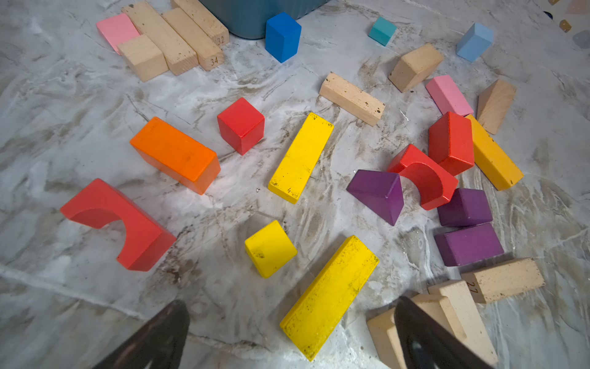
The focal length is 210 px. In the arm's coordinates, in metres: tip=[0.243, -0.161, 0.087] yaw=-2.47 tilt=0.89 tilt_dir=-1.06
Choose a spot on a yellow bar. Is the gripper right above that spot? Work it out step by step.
Yellow bar: pixel (308, 324)
Going straight down, the gripper lands at: (274, 299)
Offset right in the image ~ 0.022 m
Offset up in the image ~ -0.015 m
Image right, in the arm's axes = (cos(yaw), sin(yaw)) = (cos(-2.47), sin(-2.47)) = (-0.783, -0.622)
Image up, in the arm's axes = (-sin(yaw), cos(yaw)) = (0.622, -0.783)
Move = offset right * image right + offset up * image up = 0.022 * (-0.783, -0.622) + (-0.015) * (0.622, -0.783) = (-0.027, -0.002) m
New position = tip + move = (0.243, -0.161) + (-0.027, -0.002) = (0.216, -0.163) m
Distance to move = sqrt((-0.027)**2 + (-0.002)**2) = 0.027 m
Lined up (within 0.02 m)? 0.027 >= 0.02, so no
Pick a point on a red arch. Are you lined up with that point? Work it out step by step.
Red arch: pixel (101, 205)
Going straight down, the gripper lands at: (274, 299)
Offset right in the image ~ -0.118 m
Offset up in the image ~ 0.054 m
Image right, in the arm's axes = (cos(yaw), sin(yaw)) = (cos(-2.47), sin(-2.47)) = (-0.783, -0.622)
Image up, in the arm's axes = (-sin(yaw), cos(yaw)) = (0.622, -0.783)
Move = offset right * image right + offset up * image up = -0.118 * (-0.783, -0.622) + 0.054 * (0.622, -0.783) = (0.126, 0.031) m
New position = tip + move = (0.243, -0.161) + (0.126, 0.031) = (0.369, -0.130) m
Distance to move = sqrt(0.126**2 + 0.031**2) = 0.130 m
Lined up (within 0.02 m)? 0.130 >= 0.02, so no
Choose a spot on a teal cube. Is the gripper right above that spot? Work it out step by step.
Teal cube: pixel (384, 28)
Going straight down, the gripper lands at: (274, 299)
Offset right in the image ~ 0.140 m
Offset up in the image ~ 0.309 m
Image right, in the arm's axes = (cos(yaw), sin(yaw)) = (cos(-2.47), sin(-2.47)) = (-0.783, -0.622)
Image up, in the arm's axes = (-sin(yaw), cos(yaw)) = (0.622, -0.783)
Move = offset right * image right + offset up * image up = 0.140 * (-0.783, -0.622) + 0.309 * (0.622, -0.783) = (0.083, -0.329) m
New position = tip + move = (0.243, -0.161) + (0.083, -0.329) = (0.326, -0.490) m
Distance to move = sqrt(0.083**2 + (-0.329)**2) = 0.339 m
Lined up (within 0.02 m)? 0.339 >= 0.02, so no
